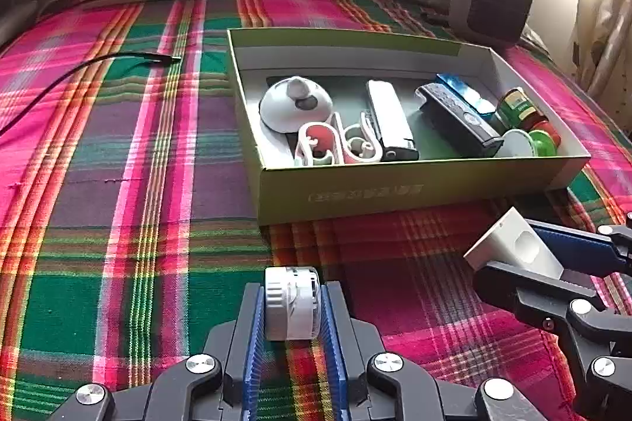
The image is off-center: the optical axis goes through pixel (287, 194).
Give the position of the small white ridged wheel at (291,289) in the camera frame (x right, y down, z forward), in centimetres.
0.1, 2.8, 11.0

